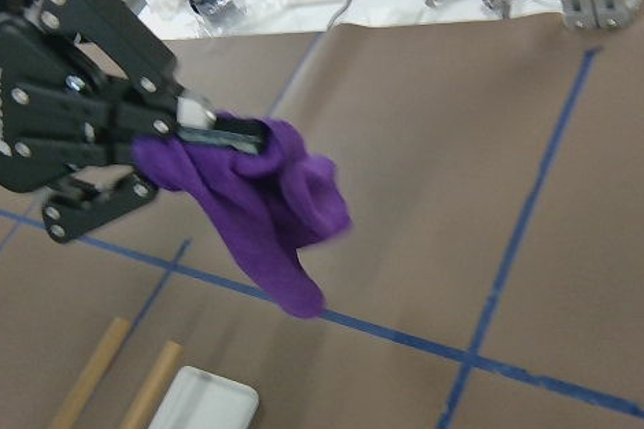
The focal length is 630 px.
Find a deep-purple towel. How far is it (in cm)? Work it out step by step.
Location: (274, 202)
Edges: (220, 233), (304, 147)
Apparent size = sqrt((304 - 220)^2 + (233 - 147)^2) = 120 px
Real size ≈ 5.9 cm
Depth = focal length * real size / apparent size = 630 * 5.9 / 120 = 31.0 cm
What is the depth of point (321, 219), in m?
0.304
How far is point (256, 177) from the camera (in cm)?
28.8
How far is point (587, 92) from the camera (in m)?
0.608
